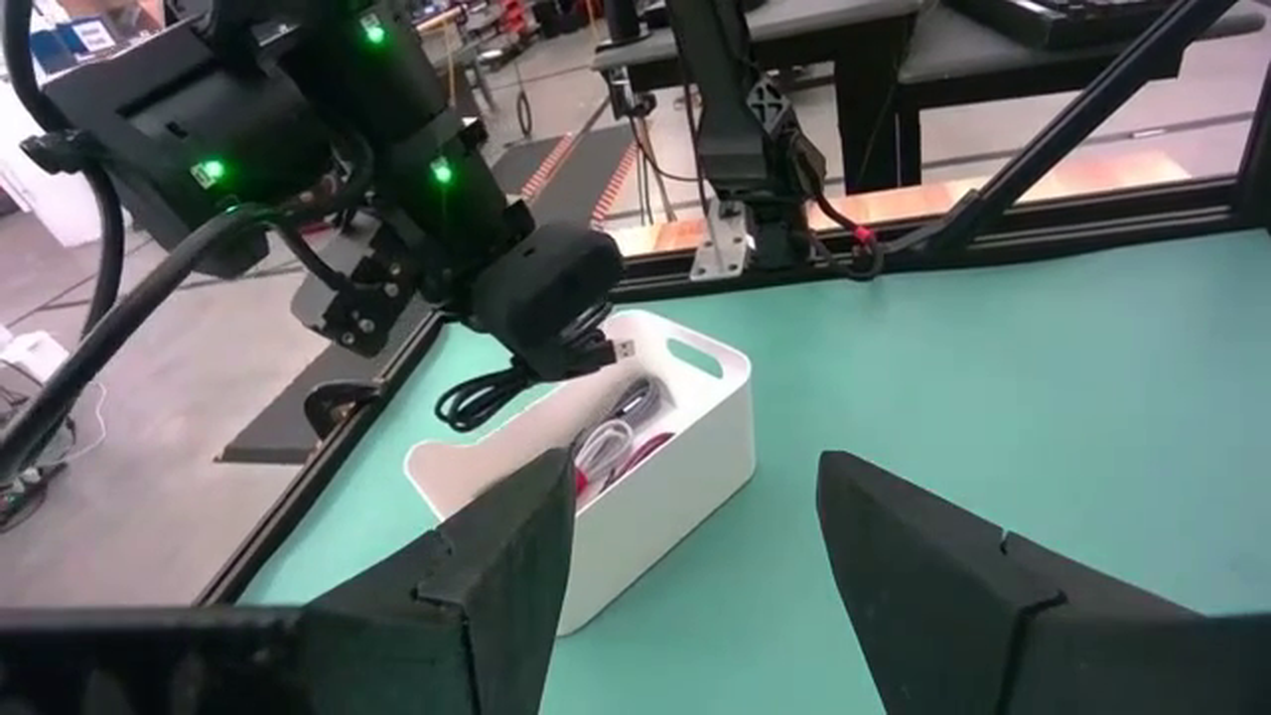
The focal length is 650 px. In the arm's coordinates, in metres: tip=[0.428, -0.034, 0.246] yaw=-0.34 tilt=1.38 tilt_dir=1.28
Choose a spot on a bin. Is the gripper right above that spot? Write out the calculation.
Bin: pixel (686, 447)
Going straight down, the gripper lands: below the image
Gap right in the image ≈ -0.020 m
Gap up in the image ≈ 0.203 m
Image right, in the arm's axes = (cos(yaw), sin(yaw)) = (cos(-0.34), sin(-0.34)) = (0.943, -0.333)
Image up, in the arm's axes = (-sin(yaw), cos(yaw)) = (0.333, 0.943)
Move = gap right × image right + gap up × image up = -0.020 × (0.943, -0.333) + 0.203 × (0.333, 0.943) = (0.049, 0.198) m
New position = tip + move = (0.428, -0.034) + (0.049, 0.198) = (0.477, 0.164) m
Distance to move = √(0.049² + 0.198²) = 0.204 m
Lined up (within 0.02 m)? 0.204 ≥ 0.02, so no
